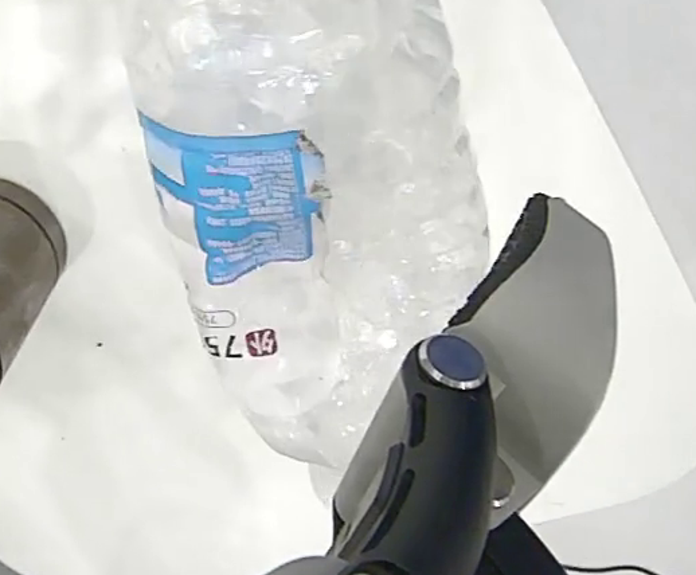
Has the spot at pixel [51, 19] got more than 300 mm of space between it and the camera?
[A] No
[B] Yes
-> [A] No
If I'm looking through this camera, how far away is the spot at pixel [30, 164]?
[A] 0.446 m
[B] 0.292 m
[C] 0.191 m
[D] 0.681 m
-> [C] 0.191 m
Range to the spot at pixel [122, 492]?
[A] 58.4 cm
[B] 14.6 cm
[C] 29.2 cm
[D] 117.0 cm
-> [C] 29.2 cm
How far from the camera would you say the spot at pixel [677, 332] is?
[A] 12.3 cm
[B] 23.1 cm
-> [B] 23.1 cm
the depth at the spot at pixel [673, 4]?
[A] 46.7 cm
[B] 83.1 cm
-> [B] 83.1 cm
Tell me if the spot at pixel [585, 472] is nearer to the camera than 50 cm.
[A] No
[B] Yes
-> [B] Yes
